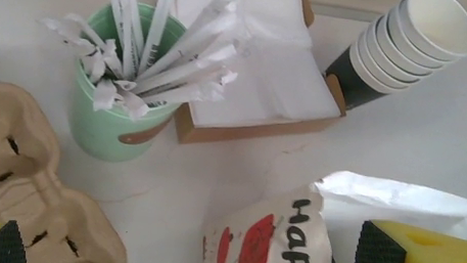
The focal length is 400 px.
the depth move for the napkin box near 258,72 to reach the cardboard cup carrier near 7,194, relative to the camera, is closer
The photo shows the cardboard cup carrier near 7,194, relative to the napkin box near 258,72, on the left.
The way the cardboard cup carrier near 7,194 must go, vertically in the frame, to land at the napkin box near 258,72 is up.
